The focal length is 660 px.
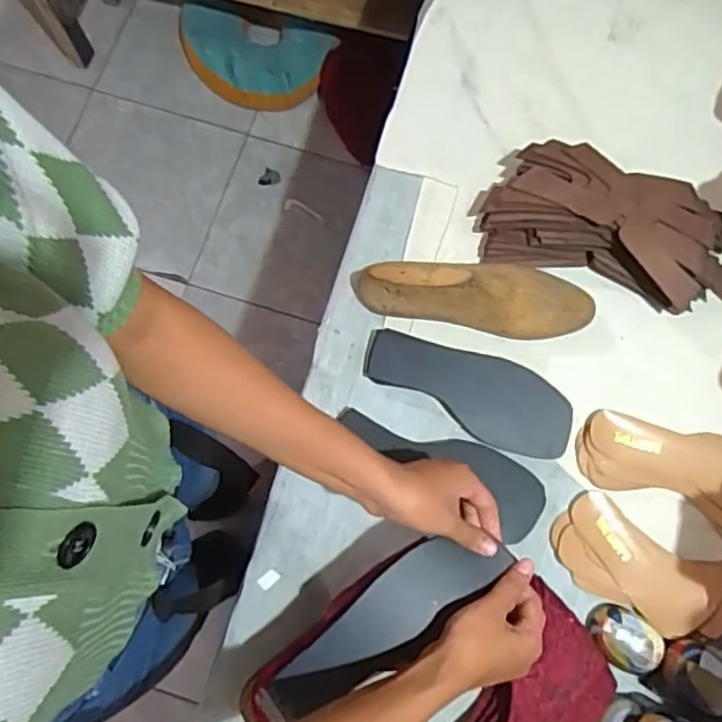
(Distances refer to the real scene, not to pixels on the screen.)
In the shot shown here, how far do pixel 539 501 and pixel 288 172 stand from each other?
1.146 metres

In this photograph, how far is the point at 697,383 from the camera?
0.694 meters

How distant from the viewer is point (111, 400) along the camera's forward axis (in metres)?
0.314

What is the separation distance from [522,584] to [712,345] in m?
0.351

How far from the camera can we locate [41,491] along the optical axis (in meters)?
0.277

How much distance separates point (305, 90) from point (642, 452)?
121.8cm

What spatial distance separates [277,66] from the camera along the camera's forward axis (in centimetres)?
154.3

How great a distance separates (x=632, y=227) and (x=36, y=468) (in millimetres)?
589

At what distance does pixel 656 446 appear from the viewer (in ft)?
2.157

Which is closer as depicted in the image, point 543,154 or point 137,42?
point 543,154

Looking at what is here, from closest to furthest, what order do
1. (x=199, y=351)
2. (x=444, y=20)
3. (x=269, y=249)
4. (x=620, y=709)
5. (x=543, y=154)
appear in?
(x=199, y=351) → (x=620, y=709) → (x=543, y=154) → (x=444, y=20) → (x=269, y=249)

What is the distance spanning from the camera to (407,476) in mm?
505

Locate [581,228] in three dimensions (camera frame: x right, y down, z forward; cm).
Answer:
(22.5, -13.4, 67.4)

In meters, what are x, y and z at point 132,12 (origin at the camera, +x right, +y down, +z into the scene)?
(-0.536, -0.816, 1.553)

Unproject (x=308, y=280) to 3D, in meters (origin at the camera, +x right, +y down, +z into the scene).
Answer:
(-0.118, -0.181, 1.494)

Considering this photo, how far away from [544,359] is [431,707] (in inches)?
14.43

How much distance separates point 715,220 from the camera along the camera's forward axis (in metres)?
0.685

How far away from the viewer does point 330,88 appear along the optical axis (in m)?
1.552

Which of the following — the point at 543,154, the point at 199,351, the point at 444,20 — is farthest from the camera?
the point at 444,20

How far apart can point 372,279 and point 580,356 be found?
0.237m

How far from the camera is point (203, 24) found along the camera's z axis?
1.562 m

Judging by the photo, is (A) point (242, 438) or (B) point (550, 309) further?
(B) point (550, 309)

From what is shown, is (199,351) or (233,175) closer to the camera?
(199,351)
